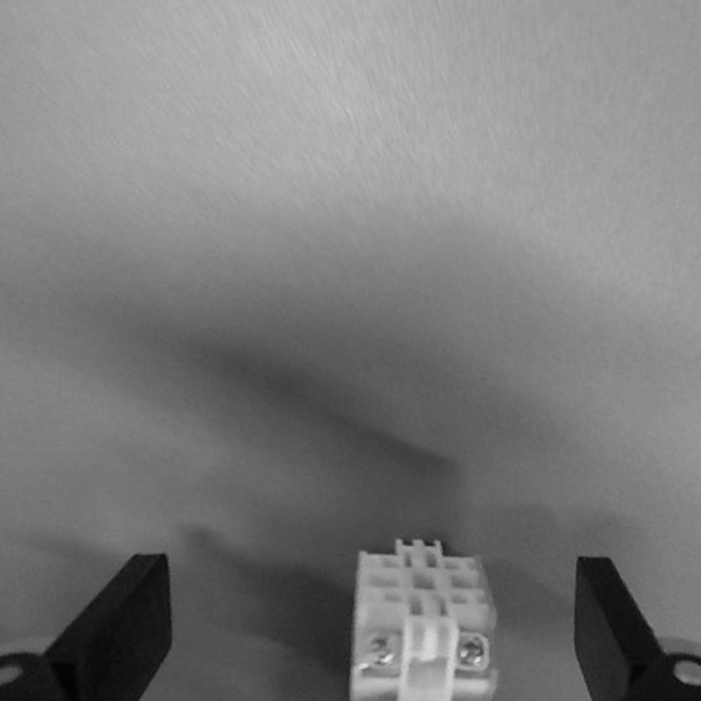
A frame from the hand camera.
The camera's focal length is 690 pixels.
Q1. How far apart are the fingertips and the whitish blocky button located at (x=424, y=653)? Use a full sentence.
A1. The Euclidean distance from the gripper fingertips to the whitish blocky button located at (x=424, y=653) is 23 mm.

